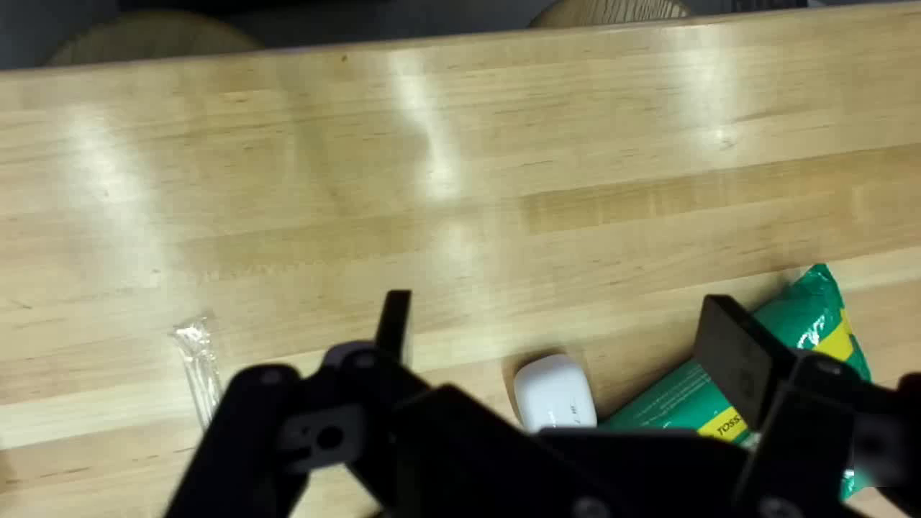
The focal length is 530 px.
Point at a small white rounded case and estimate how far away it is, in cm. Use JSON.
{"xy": [554, 393], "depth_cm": 33.2}
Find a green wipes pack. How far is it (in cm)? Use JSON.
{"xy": [669, 399], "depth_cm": 34.5}
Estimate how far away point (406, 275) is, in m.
0.33
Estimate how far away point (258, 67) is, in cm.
29.2
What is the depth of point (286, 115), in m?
0.30
